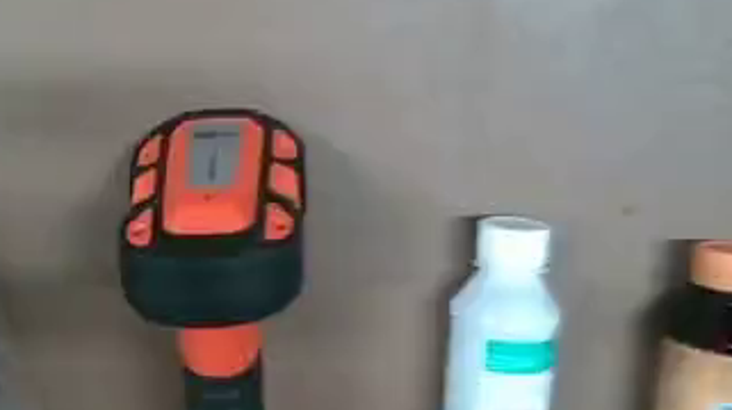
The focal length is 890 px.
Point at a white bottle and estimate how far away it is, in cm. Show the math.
Pixel: (502, 340)
Endpoints: (448, 334), (554, 343)
Size in the image = √((554 - 448)² + (343 - 334)²) = 106 px
True size ≈ 4.4 cm
Distance from the camera = focal length · true size / size in the image = 890 · 4.4 / 106 = 36.9 cm
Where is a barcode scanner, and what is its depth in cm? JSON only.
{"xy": [210, 335], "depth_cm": 32.7}
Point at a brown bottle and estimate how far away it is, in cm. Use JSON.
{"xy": [710, 365], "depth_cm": 36.5}
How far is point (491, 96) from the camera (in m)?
0.383
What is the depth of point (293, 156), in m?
0.363
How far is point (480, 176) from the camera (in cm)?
39.2
